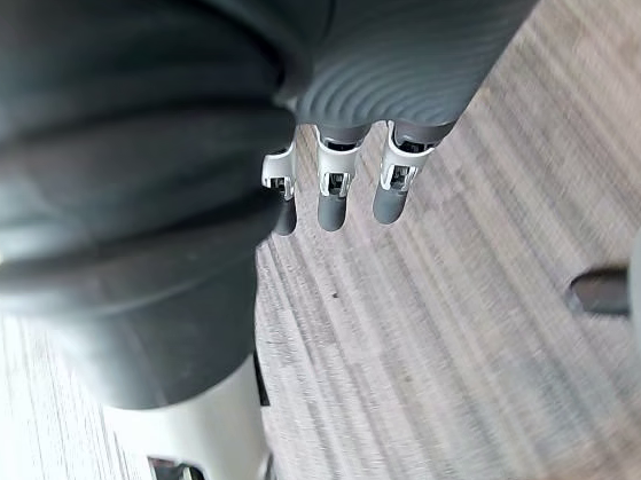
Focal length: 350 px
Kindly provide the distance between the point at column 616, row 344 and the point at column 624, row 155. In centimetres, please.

Approximately 27.7 cm

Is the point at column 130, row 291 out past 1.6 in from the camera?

Yes

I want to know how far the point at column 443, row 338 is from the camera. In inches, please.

Approximately 23.4 in

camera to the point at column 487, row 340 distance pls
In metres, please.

Approximately 0.567 m

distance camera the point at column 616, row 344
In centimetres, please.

Approximately 50.4 cm

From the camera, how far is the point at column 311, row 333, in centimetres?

Approximately 69.4 cm

